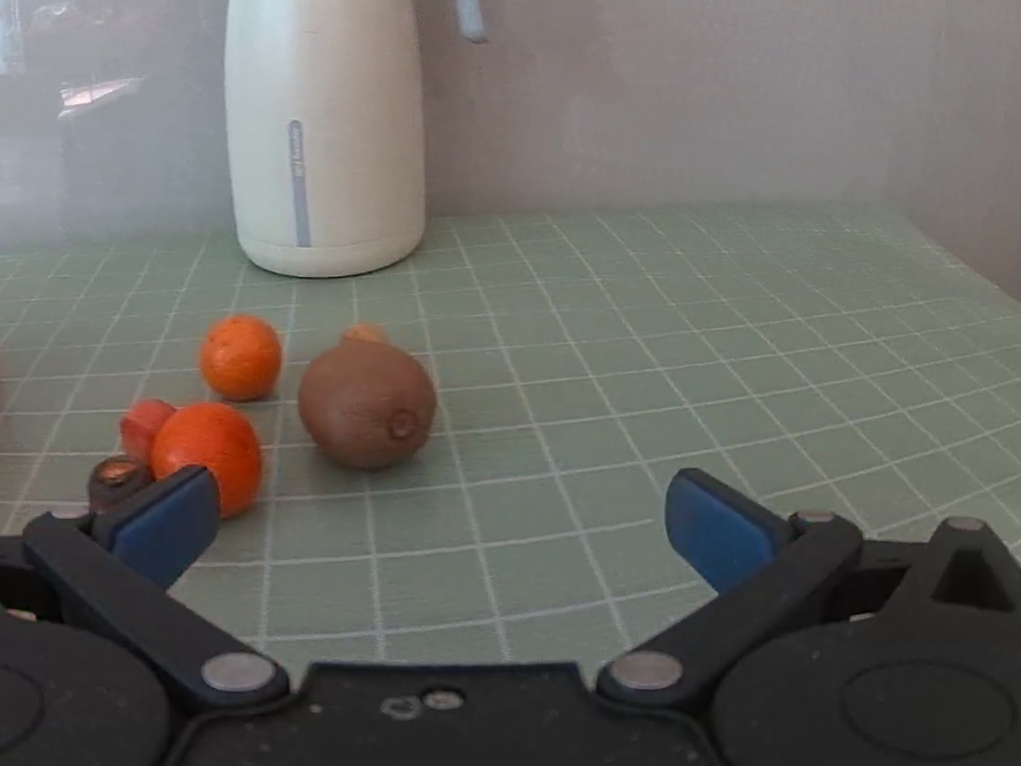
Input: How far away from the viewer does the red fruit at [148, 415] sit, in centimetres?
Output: Around 24.4 cm.
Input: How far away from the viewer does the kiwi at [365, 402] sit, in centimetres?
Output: Around 24.2 cm.
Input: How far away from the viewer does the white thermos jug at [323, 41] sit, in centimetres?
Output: Around 36.3 cm.
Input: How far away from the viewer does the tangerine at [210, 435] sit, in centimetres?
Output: Around 22.0 cm.
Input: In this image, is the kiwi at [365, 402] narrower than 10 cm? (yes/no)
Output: yes
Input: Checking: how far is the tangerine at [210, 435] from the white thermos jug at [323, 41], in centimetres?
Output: Approximately 23.9 cm.
